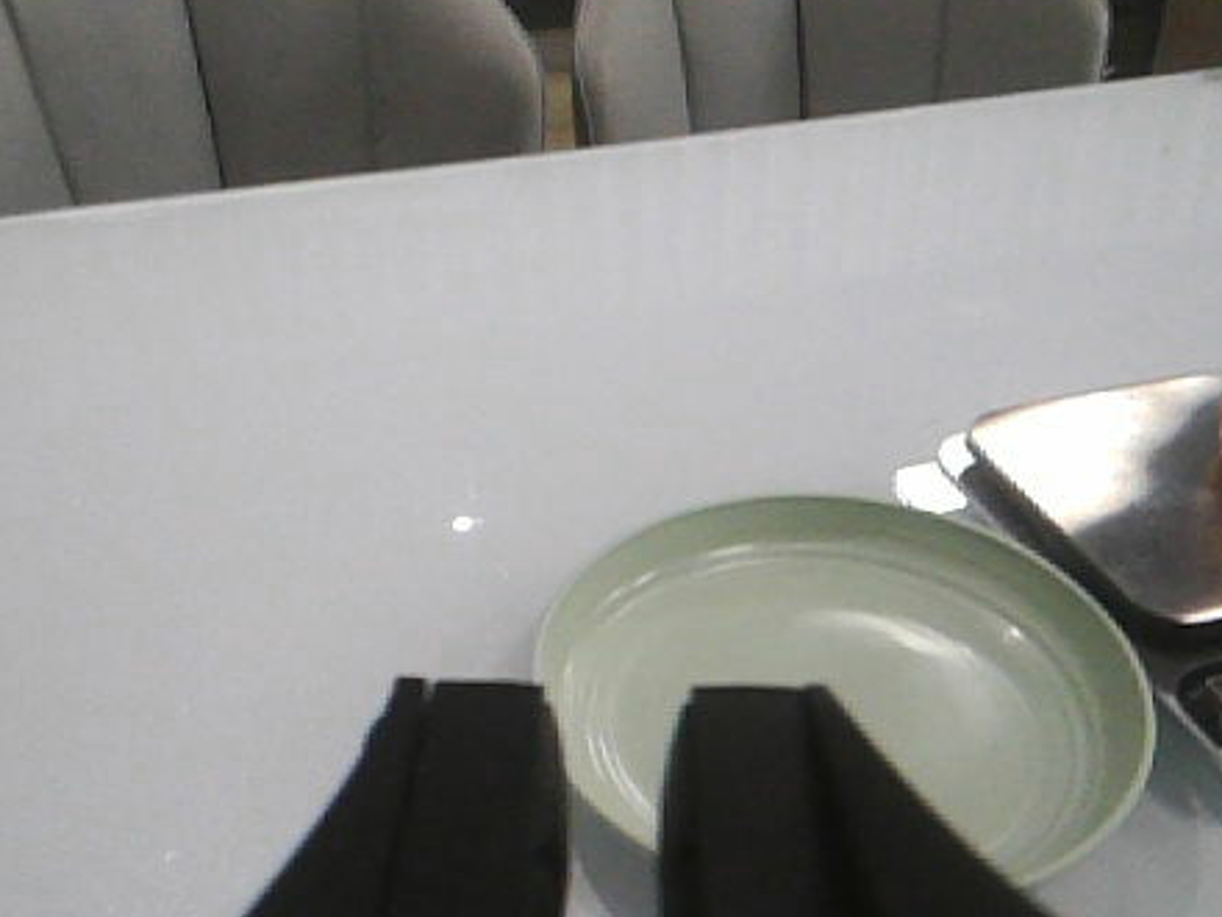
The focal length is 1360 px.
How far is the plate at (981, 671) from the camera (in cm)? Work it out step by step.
Actual span: about 19.7 cm
Edge pixels: (536, 655), (1150, 710)
Span in pixels = sqrt((1150 - 536)^2 + (710 - 655)^2) = 616 px
Distance = focal length * actual span / span in pixels = 1360 * 19.7 / 616 = 43.5 cm
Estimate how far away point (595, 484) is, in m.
0.592
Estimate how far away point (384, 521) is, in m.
0.573
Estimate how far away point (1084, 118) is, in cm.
98.2
